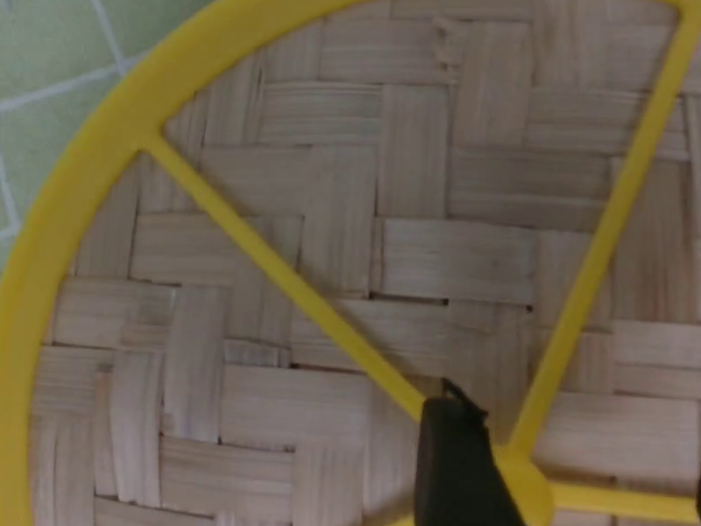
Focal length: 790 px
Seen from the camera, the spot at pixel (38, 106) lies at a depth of 243 mm.
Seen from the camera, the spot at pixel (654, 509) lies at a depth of 173 mm.
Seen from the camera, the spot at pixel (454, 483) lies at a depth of 94 mm.
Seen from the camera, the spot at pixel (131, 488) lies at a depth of 180 mm.
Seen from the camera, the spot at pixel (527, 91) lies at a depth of 188 mm.
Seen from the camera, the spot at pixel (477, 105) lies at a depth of 188 mm.
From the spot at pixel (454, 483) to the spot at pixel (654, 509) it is 98 mm.
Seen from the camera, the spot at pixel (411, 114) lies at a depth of 189 mm.
